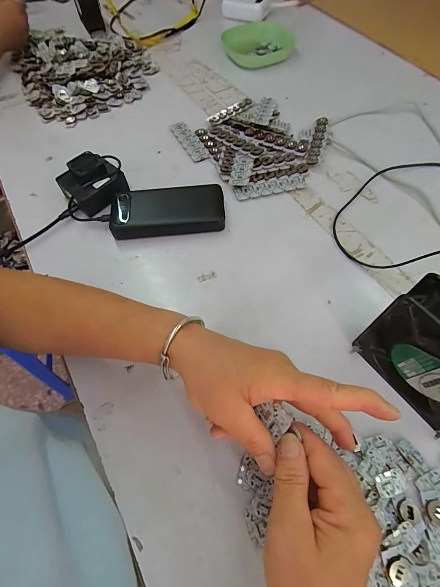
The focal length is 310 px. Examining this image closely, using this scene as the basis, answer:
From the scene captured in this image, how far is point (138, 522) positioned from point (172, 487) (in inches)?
1.53

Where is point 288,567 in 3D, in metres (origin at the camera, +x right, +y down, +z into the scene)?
(0.039, 0.155, 0.174)

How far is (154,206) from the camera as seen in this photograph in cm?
42.8

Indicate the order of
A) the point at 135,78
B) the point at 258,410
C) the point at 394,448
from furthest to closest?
the point at 135,78, the point at 394,448, the point at 258,410

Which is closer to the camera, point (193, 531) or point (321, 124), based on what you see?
point (193, 531)

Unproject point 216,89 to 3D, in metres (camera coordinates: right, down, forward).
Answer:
(-0.007, -0.410, 0.617)

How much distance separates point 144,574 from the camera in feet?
0.841

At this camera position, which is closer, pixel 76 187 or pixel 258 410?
pixel 258 410

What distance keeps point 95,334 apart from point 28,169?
43.1 cm

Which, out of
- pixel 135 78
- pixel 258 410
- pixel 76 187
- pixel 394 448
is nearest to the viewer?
pixel 258 410

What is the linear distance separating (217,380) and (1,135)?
24.20 inches

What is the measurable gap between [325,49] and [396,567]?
2.932ft

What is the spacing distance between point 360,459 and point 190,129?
537 millimetres

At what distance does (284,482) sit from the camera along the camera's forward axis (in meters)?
0.201

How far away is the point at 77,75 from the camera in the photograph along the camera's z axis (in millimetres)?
599

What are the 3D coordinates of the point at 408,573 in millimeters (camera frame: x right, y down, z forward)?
(150, 222, 243)

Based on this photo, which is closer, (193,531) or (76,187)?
(193,531)

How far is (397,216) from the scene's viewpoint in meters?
0.440

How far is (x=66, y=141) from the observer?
0.536m

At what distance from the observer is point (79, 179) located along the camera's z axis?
42.7 centimetres

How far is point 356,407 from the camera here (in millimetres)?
196

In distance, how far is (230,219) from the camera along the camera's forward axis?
441 millimetres

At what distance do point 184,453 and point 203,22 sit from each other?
965 millimetres
